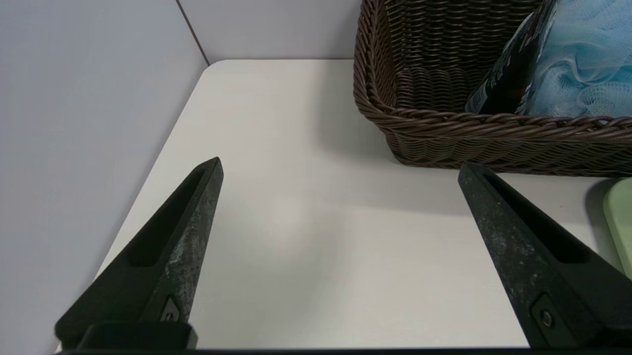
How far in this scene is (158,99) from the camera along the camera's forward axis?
14.29 inches

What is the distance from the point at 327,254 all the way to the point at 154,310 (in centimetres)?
21.2

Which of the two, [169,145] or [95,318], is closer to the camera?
[95,318]

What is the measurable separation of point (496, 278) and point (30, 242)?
0.352 metres

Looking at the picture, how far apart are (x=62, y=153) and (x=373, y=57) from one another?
0.261m

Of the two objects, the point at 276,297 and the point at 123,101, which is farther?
the point at 123,101

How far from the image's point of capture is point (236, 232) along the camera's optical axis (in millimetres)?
295

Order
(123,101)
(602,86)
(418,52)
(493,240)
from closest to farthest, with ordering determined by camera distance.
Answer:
(493,240)
(602,86)
(123,101)
(418,52)

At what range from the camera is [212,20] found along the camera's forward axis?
1.295 ft

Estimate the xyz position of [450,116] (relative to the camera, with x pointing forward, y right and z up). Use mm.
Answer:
(210, 89, 42)

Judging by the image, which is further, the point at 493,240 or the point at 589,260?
the point at 493,240

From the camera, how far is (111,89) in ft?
0.978

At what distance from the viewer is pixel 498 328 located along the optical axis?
22.3 cm

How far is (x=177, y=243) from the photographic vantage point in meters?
0.079

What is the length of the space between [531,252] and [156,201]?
330 millimetres

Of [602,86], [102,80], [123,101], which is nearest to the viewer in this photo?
[602,86]

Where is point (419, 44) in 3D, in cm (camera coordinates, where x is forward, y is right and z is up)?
(35.1, 11.6, 15.0)

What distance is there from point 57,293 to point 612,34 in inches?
17.97

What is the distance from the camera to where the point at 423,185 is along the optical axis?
0.968 feet

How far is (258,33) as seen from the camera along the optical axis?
0.400m

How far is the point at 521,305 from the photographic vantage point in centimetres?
8.6

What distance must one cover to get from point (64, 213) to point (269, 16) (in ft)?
0.966

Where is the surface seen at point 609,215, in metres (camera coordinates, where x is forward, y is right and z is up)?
(0.248, 0.230, -0.028)
